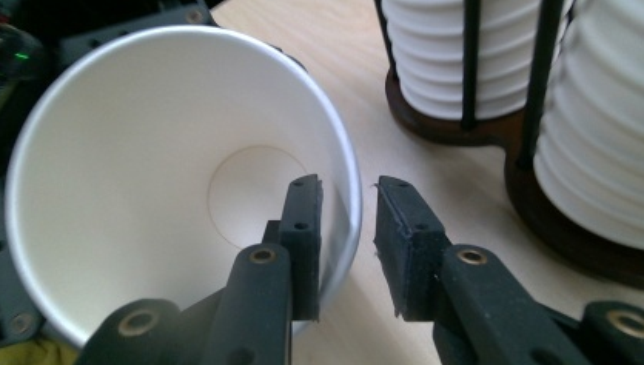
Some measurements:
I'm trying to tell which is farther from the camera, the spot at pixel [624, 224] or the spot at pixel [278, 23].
the spot at pixel [278, 23]
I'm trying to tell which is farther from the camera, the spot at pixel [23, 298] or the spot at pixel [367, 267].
the spot at pixel [367, 267]
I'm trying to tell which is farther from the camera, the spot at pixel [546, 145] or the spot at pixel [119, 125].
the spot at pixel [546, 145]
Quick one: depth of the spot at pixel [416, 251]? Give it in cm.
about 6.8 cm
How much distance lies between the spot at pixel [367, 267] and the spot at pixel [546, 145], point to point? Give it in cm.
about 9.9 cm
